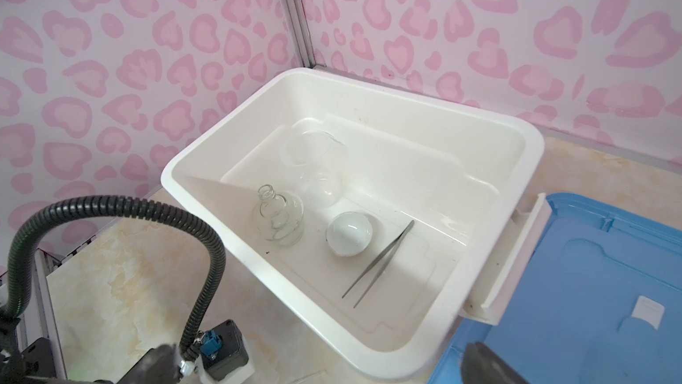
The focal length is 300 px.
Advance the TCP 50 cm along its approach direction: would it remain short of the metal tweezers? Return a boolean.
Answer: false
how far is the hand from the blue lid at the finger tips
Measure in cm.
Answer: It measures 35.5 cm.
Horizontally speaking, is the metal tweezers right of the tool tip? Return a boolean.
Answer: true
